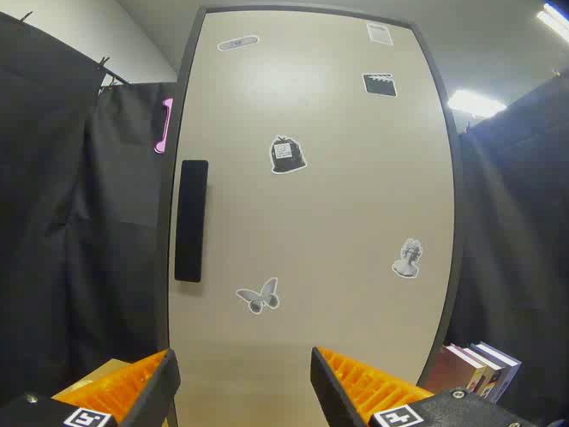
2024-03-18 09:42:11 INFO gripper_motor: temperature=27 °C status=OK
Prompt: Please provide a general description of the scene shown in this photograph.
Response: A tall beige panel with a dark border stands in the centre, bearing a vertical black bar and several greyscale stickers, including a butterfly and a bust. Dark curtains hang on both sides, and a group of books stands at the lower right. Two gripper fingers with orange ribbed inner surfaces are visible at the bottom.

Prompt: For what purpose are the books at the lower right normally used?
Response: Reading

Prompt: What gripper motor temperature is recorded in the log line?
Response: 27 °C

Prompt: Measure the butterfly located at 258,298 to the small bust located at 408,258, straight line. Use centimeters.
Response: about 17.7 cm

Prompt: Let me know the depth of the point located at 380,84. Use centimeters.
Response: about 31.7 cm

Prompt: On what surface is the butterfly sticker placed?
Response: On the large beige panel

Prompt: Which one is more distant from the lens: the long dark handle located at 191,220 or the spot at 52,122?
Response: the spot at 52,122

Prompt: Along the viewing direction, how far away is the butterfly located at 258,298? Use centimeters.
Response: about 28.8 cm

